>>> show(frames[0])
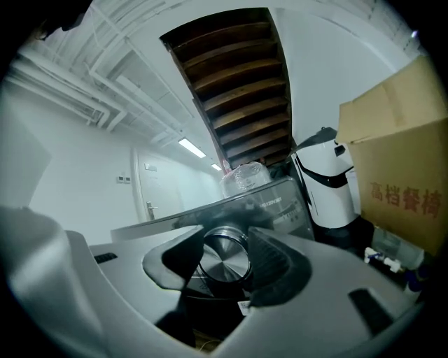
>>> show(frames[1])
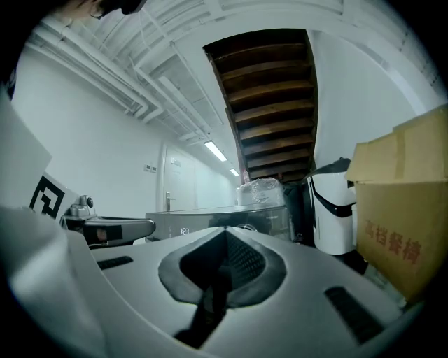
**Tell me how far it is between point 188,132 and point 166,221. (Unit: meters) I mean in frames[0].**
2.63 m

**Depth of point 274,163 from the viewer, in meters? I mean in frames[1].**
1.83 m

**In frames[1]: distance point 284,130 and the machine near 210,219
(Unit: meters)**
1.60 m

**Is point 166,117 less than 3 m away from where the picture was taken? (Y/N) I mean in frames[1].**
Y

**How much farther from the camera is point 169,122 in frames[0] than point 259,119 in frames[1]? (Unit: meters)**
0.26 m

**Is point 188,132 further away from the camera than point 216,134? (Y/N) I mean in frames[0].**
Y

